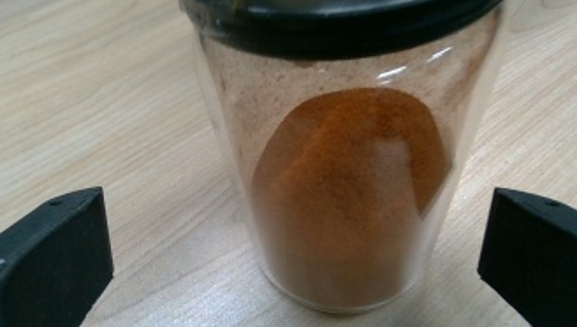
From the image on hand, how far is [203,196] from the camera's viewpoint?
0.674 ft

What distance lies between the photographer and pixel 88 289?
0.079 meters

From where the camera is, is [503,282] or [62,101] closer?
[503,282]

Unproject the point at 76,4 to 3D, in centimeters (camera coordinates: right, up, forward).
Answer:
(-22.5, 16.9, 39.1)

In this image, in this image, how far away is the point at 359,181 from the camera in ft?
0.334

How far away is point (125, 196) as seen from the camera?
210 millimetres

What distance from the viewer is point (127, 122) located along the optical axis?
254 mm

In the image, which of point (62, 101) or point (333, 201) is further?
point (62, 101)

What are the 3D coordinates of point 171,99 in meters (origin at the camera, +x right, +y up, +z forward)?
(-0.083, 0.045, 0.267)

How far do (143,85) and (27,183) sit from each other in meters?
0.107

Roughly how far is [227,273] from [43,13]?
1.237 feet

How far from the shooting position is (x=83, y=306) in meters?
0.077

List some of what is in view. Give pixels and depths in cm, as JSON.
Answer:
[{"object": "orange jar", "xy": [349, 187], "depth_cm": 10.3}]

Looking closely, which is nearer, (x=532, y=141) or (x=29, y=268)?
(x=29, y=268)

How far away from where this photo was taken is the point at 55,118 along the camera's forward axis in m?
0.263

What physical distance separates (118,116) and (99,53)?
0.320ft

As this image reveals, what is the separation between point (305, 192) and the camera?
0.106 metres

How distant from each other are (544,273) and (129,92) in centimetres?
27.0
